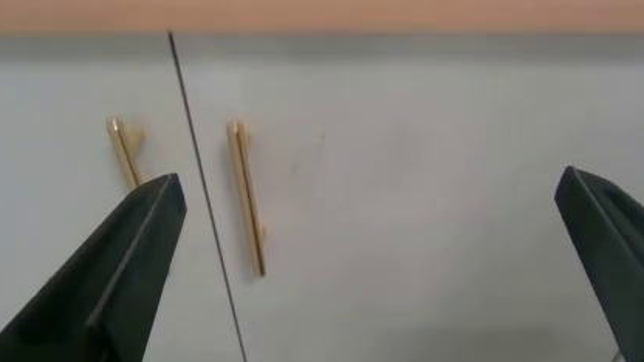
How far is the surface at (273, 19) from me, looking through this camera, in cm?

27.9 centimeters

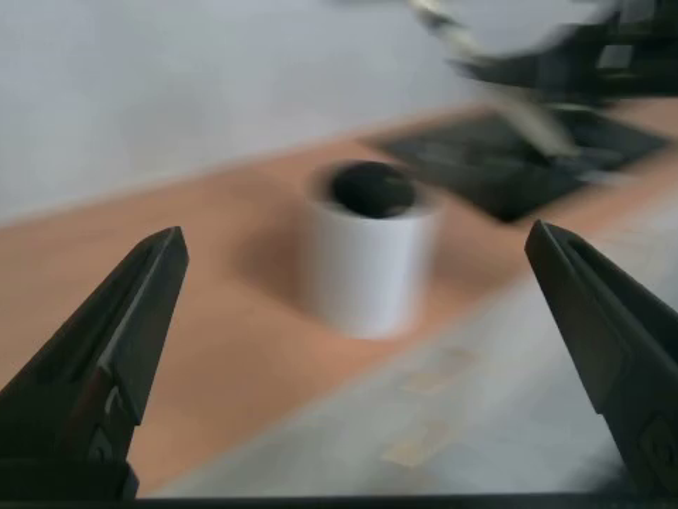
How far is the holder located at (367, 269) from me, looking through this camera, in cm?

53.6 centimeters

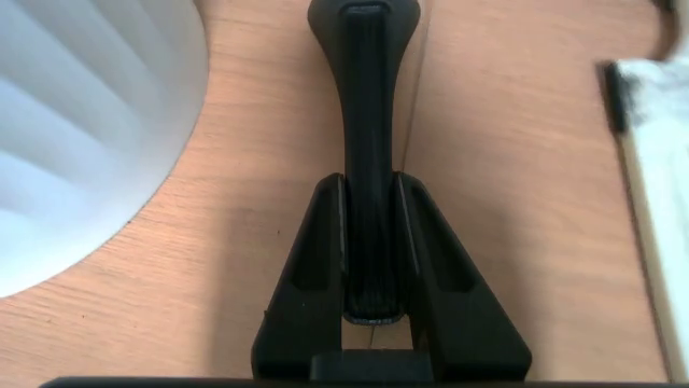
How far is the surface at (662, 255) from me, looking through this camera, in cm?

12.9 centimeters

